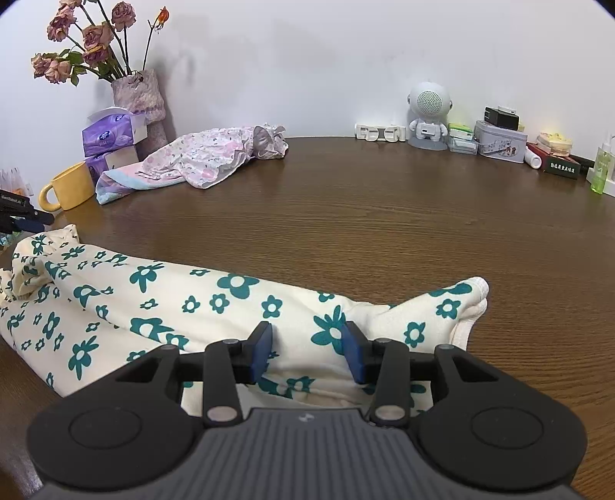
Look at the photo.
| the point at (216, 55) depth (from camera) | 519 mm |
| closest between the point at (211, 33) and the point at (444, 290) | The point at (444, 290) |
| farther object (the point at (400, 224) | the point at (477, 121)) | The point at (477, 121) |
| the point at (496, 267) camera range | 207 mm |
